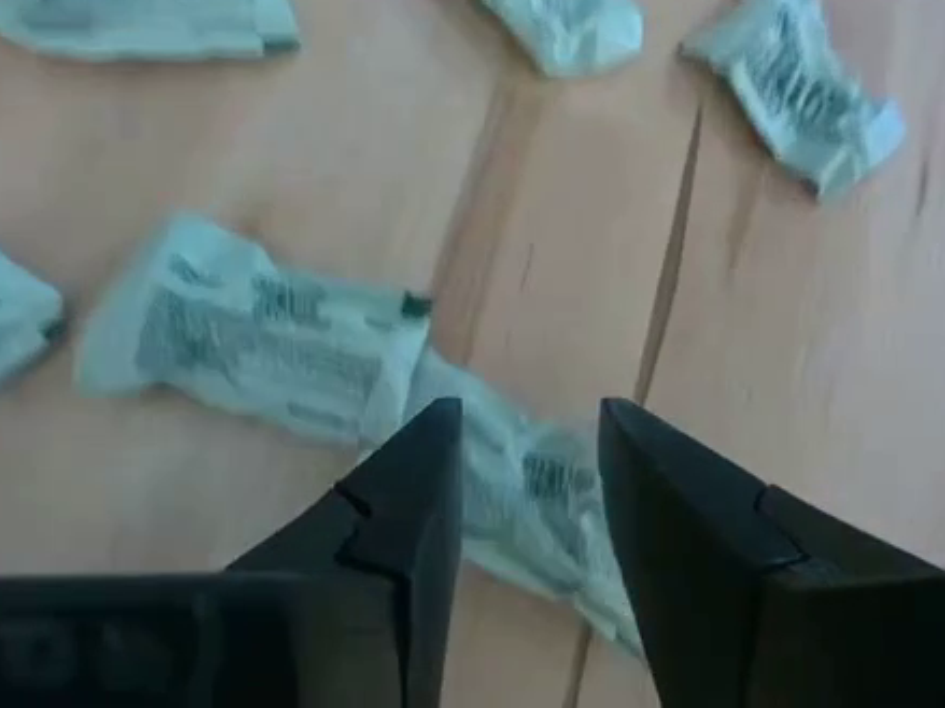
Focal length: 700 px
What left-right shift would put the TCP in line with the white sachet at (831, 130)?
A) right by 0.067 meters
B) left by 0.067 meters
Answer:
A)
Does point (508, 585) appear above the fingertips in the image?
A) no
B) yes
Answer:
A)
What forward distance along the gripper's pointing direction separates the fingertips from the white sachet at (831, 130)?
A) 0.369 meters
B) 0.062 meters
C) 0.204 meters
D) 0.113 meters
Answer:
B)
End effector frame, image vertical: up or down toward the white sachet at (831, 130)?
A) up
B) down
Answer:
A)
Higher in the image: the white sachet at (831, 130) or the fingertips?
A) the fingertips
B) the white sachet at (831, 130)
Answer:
B)
